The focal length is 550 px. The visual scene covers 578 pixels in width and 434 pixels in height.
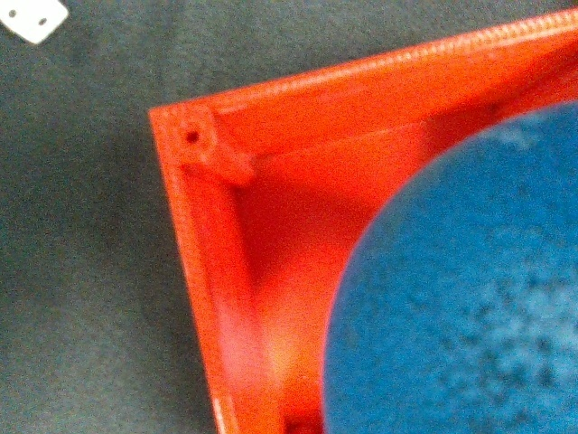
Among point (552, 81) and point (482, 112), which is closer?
point (552, 81)

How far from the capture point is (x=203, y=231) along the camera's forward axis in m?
0.11

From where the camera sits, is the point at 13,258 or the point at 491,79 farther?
the point at 13,258

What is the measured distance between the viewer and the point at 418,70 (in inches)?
4.33

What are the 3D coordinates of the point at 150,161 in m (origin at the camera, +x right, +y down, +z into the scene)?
(-0.046, -0.019, 0.183)

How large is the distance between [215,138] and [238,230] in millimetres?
76

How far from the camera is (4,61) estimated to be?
0.602 feet

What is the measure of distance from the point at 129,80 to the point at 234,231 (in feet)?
0.21

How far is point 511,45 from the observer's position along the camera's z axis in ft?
0.35

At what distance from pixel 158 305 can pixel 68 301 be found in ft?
0.10

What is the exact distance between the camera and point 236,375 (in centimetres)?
11.2

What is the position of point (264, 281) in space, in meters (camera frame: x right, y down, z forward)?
(-0.009, 0.021, 0.180)

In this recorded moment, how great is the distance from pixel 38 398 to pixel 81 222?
59 mm

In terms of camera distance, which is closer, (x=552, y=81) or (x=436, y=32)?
(x=552, y=81)

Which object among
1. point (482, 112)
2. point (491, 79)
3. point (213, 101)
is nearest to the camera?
point (213, 101)

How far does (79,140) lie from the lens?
183mm

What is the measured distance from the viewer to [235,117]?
11.2 centimetres

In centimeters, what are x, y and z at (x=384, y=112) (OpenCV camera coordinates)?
(2.5, -2.8, 14.8)

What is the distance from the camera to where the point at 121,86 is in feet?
0.60

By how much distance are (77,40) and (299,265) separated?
4.11 inches

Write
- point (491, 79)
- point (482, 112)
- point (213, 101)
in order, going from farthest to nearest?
point (482, 112) → point (491, 79) → point (213, 101)

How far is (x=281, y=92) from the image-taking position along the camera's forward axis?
0.341 ft

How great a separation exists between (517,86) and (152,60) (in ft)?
0.37
